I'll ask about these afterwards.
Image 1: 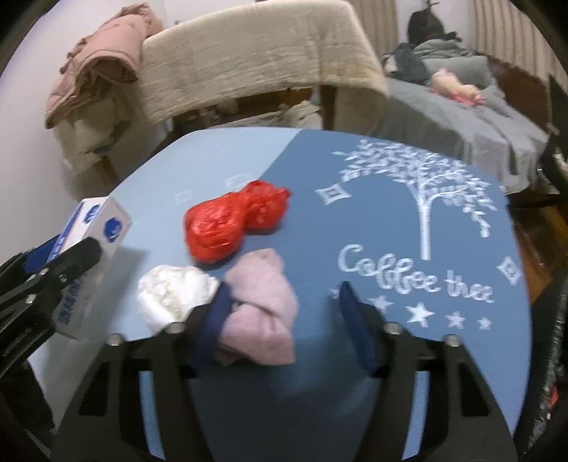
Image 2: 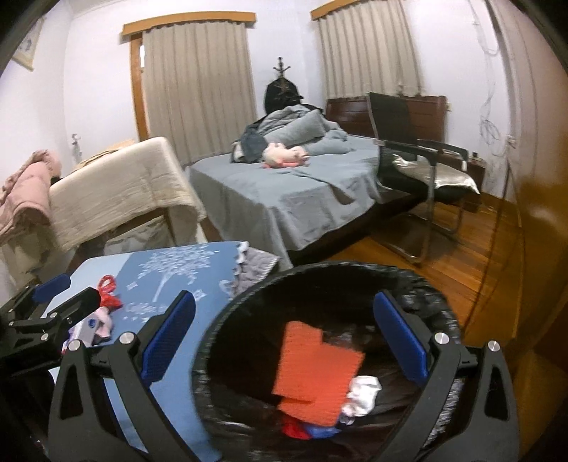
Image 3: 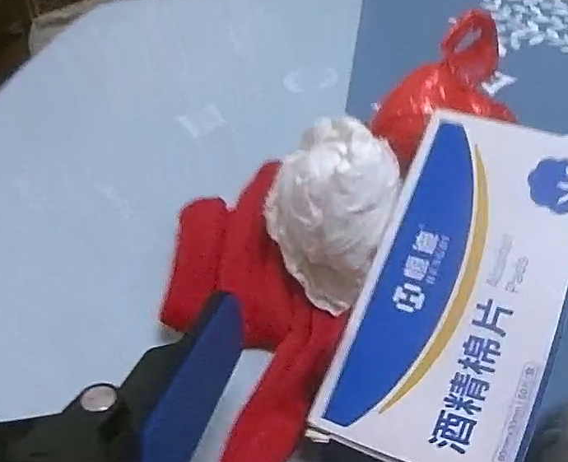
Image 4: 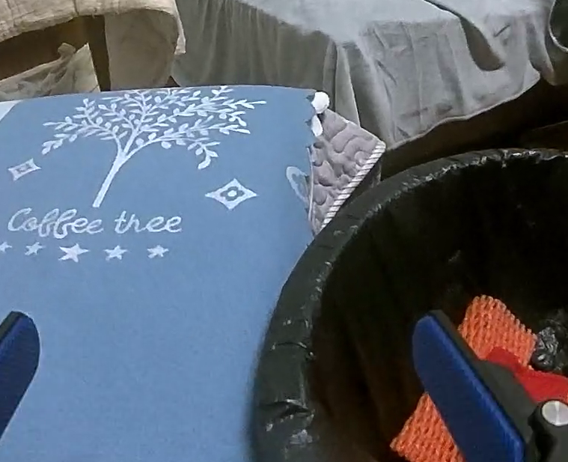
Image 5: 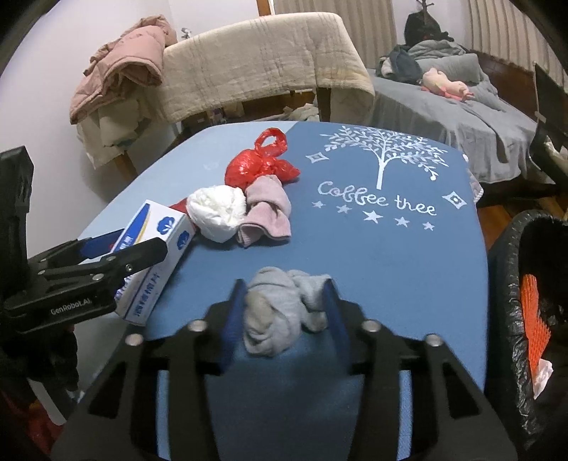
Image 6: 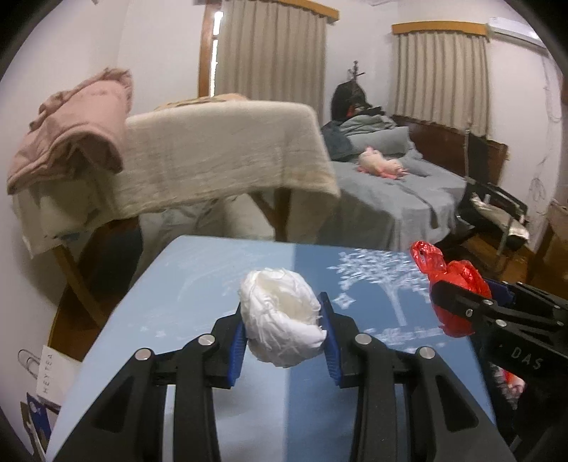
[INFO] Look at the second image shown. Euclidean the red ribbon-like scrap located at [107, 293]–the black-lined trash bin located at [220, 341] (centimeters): 28.3
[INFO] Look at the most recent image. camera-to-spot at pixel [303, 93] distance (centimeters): 228.7
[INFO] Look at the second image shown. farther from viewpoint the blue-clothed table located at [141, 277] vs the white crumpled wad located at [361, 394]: blue-clothed table
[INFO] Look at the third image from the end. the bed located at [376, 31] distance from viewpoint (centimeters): 79.8
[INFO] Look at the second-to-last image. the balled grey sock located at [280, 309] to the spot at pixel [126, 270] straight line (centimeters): 10.0
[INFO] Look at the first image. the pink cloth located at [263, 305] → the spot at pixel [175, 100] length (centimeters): 60.6
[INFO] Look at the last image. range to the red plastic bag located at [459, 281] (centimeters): 12.1
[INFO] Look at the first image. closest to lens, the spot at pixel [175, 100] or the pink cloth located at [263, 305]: pink cloth located at [263, 305]
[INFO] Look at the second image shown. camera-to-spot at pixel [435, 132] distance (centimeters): 163.4
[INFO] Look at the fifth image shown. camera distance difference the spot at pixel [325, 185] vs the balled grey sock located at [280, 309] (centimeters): 12.0
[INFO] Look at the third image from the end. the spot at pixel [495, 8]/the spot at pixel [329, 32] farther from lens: spot at pixel [495, 8]
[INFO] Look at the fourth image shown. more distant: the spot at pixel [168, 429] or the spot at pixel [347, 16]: spot at pixel [347, 16]
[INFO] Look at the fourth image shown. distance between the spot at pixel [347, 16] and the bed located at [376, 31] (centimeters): 6.2
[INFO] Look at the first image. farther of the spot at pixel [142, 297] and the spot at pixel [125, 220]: spot at pixel [125, 220]
